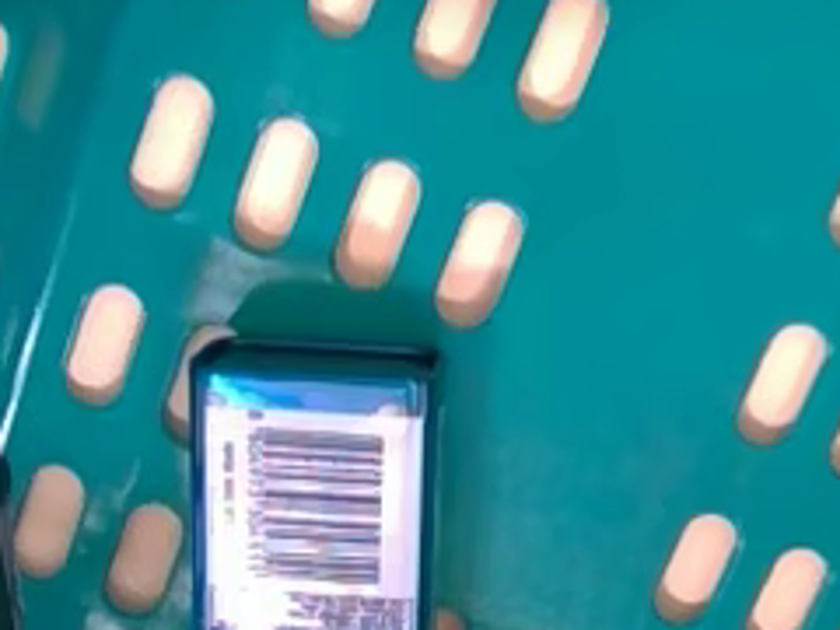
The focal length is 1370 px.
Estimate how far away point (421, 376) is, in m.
0.217
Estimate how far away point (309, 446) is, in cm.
21.4
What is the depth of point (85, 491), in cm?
24.0
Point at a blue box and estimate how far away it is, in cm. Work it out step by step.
Pixel: (316, 579)
Edges: (194, 575), (425, 575)
Size in the image = 425 − 194 = 231 px
True size ≈ 3.7 cm
Distance from the camera = focal length × true size / size in the image = 1370 × 3.7 / 231 = 21.9 cm
